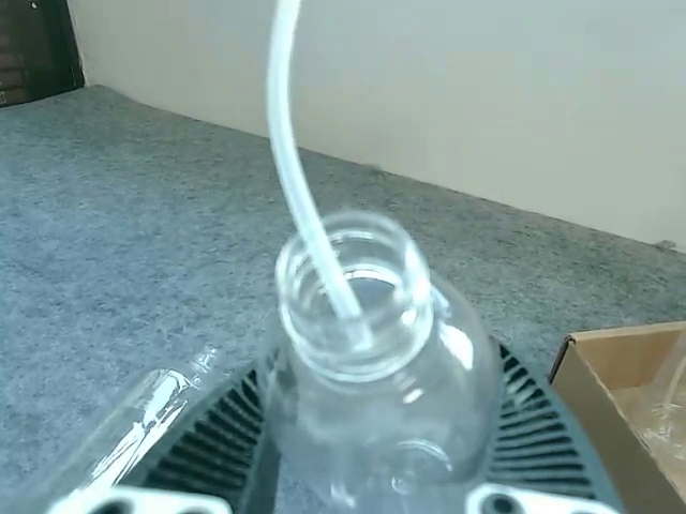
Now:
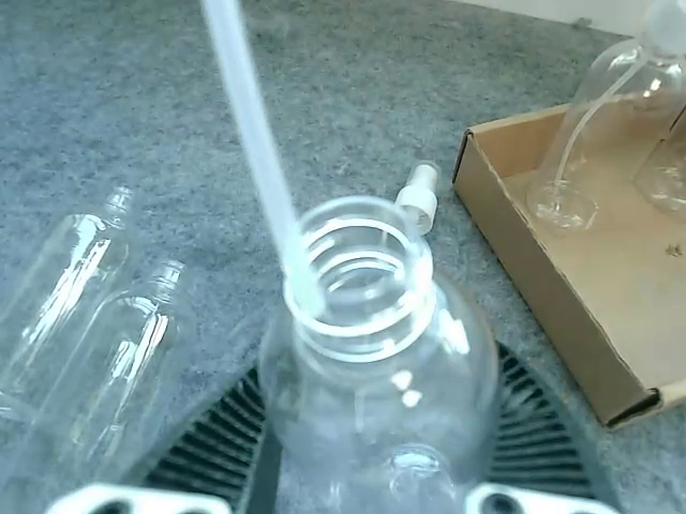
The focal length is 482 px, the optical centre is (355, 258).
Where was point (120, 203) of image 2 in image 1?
[204, 363]
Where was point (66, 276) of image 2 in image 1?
[135, 435]
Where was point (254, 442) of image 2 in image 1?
on the gripper
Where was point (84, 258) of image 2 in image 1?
[157, 418]
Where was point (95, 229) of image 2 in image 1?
[175, 387]
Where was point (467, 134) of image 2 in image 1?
[568, 340]
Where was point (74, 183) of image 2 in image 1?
[161, 336]
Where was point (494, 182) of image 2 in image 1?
[604, 397]
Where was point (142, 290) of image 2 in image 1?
hidden
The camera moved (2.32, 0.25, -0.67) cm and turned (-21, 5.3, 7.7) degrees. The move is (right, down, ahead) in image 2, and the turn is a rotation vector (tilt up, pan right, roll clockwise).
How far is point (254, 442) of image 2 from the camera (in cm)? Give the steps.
In image 1: it moves with the camera, so can't triangulate
Depth by eye ≈ 9.4 cm
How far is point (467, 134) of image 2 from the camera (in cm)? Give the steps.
In image 1: (568, 340)
Lens distortion: small
Without the rotation = (568, 340) rotated by (21, -5.3, -7.7) degrees = (516, 136)
Parallax in x = 516 - 467 = 49 px
Pixels from centre = 516 - 355 = 161 px
Depth = (focal length * move right - pixels from centre * move ahead) / parallax = (482 * 2.32 - 161 * (-0.67)) / 49 = (1118.24 - (-107.87)) / 49 = 1226.11 / 49 = 25.0 cm
